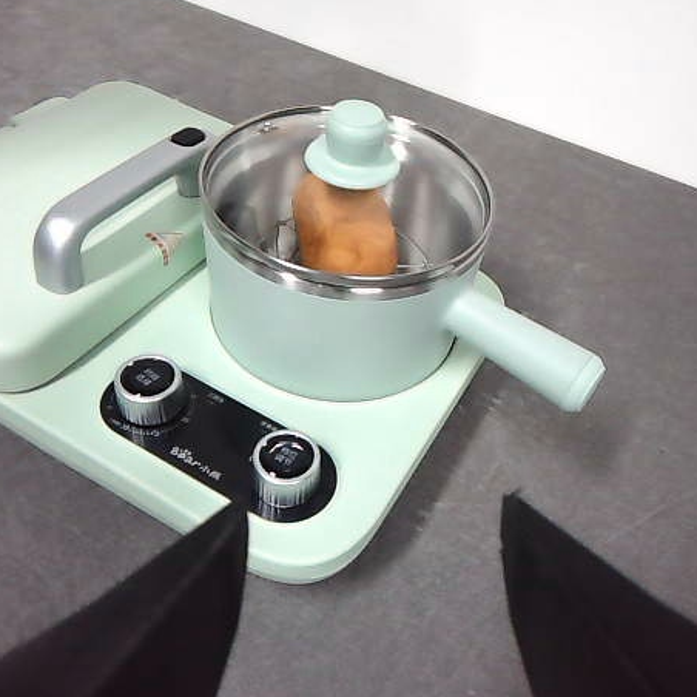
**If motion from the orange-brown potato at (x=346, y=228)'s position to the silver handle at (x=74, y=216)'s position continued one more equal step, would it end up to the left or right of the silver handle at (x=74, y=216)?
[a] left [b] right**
[a]

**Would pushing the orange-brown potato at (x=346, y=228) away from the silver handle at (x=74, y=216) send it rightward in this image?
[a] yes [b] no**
[a]

